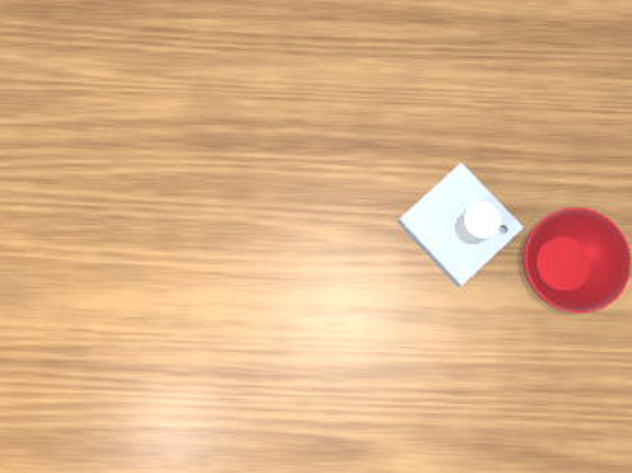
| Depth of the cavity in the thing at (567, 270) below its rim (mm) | 39 millimeters |
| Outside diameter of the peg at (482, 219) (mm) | 29 millimeters |
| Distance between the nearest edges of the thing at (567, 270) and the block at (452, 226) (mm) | 7 millimeters |
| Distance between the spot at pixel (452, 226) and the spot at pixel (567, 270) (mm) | 110 millimeters |
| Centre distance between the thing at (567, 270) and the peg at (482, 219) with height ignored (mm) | 87 millimeters |
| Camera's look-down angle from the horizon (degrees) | 83 degrees |
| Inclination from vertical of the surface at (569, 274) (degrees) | 90 degrees |
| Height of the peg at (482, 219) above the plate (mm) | 48 millimeters |
